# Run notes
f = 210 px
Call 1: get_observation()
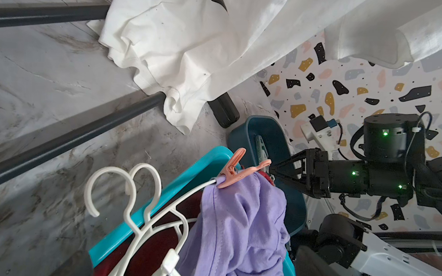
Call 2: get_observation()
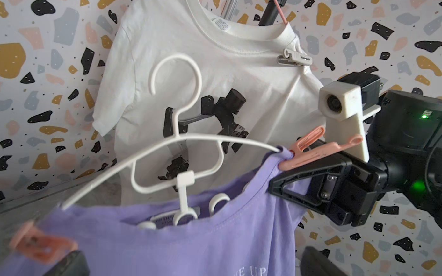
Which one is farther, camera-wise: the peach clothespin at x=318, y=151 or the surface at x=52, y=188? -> the surface at x=52, y=188
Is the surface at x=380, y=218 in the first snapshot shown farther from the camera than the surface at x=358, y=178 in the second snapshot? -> yes
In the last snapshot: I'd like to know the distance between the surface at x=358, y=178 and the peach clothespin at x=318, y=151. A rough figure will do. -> 49 millimeters
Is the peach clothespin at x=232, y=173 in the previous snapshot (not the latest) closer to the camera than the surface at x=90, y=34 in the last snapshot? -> yes
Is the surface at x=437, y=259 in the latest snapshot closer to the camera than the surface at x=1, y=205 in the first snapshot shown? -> no
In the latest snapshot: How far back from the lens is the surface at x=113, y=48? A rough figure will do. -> 383 millimeters
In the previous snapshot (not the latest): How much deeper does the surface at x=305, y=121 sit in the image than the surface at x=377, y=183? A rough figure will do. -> 372 millimeters
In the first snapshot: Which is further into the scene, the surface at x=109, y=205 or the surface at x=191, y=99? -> the surface at x=191, y=99
